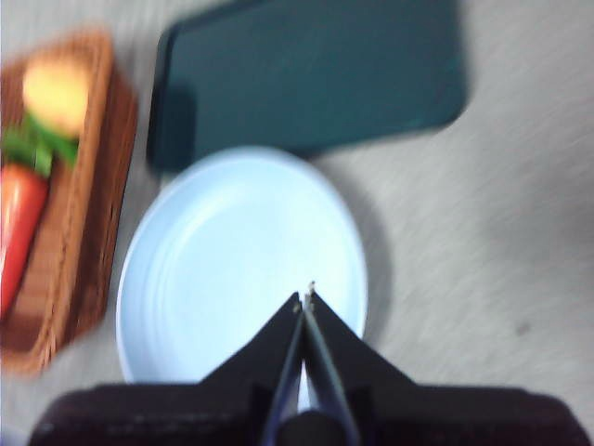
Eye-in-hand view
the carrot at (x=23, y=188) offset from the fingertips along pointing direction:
26.3 cm
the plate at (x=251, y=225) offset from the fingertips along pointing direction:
18.6 cm
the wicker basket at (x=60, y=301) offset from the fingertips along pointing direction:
15.6 cm
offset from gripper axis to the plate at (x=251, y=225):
4.0 cm to the left; 4.3 cm down
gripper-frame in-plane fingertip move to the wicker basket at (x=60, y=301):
17.5 cm to the left; 9.0 cm down
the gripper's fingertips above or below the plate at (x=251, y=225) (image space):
below
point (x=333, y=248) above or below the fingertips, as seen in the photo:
above
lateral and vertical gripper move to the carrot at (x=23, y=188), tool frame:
25.5 cm to the left; 3.8 cm down
